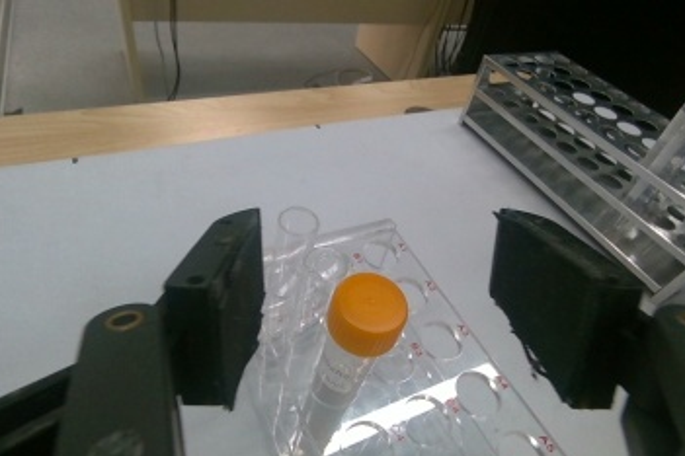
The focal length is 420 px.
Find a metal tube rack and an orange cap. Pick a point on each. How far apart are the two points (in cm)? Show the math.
Metal tube rack: at (531, 123), depth ≈ 37.2 cm
Orange cap: at (367, 304), depth ≈ 11.1 cm
Offset across the image ≈ 20.2 cm
Depth offset = 37.2 − 11.1 = 26.1 cm
Distance = √(offset across the image² + depth offset²) = √(20.2² + 26.1²) = 33.0 cm
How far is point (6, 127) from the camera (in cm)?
34.8
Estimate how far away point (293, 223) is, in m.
0.15
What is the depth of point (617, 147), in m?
0.30
